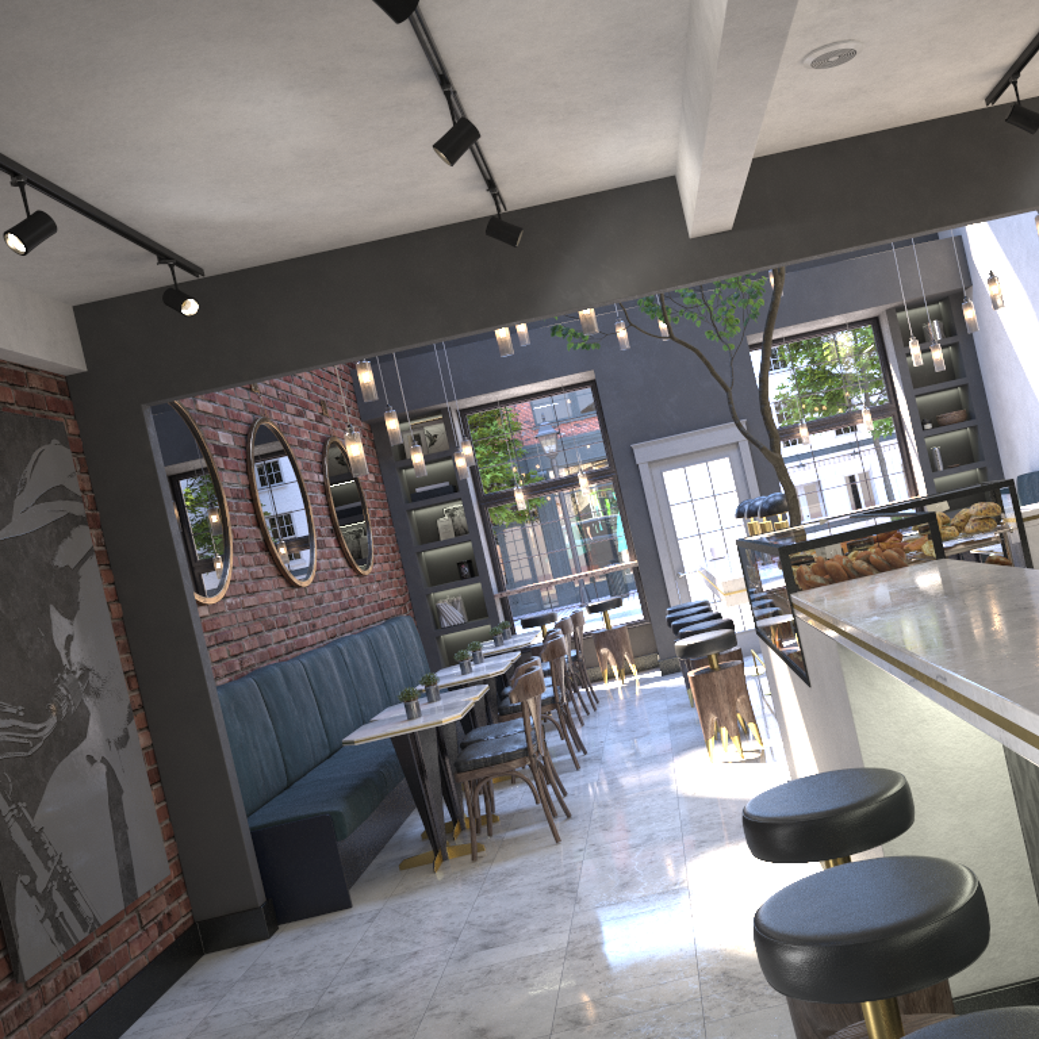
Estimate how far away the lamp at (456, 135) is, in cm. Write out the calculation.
Opposite edges: (444, 91), (477, 140)
Actual size ≈ 19.0 cm
Size in the image = sqrt((477 - 444)^2 + (140 - 91)^2) = 59 px
Focal length ≈ 1200 px
Depth = focal length * actual size / size in the image = 1200 * 19.0 / 59 = 386.4 cm
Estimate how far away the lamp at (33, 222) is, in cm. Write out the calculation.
Opposite edges: (13, 178), (54, 234)
Actual size ≈ 22.0 cm
Size in the image = sqrt((54 - 13)^2 + (234 - 178)^2) = 69 px
Depth = focal length * actual size / size in the image = 1200 * 22.0 / 69 = 382.6 cm
